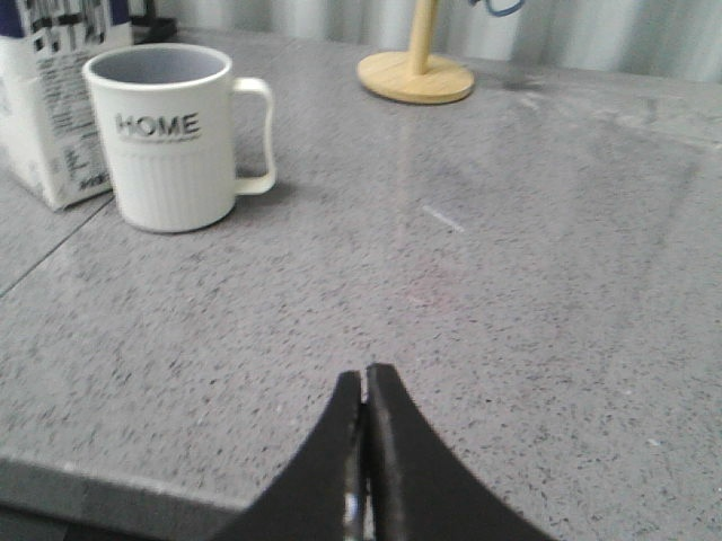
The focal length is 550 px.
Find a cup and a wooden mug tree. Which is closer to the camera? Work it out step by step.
Cup: pixel (161, 95), depth ≈ 30.3 cm
Wooden mug tree: pixel (412, 76), depth ≈ 60.0 cm
Depths: 30.3 < 60.0
Closer to the camera: cup
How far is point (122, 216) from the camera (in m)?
0.370
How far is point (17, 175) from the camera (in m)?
0.388
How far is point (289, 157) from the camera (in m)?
0.456
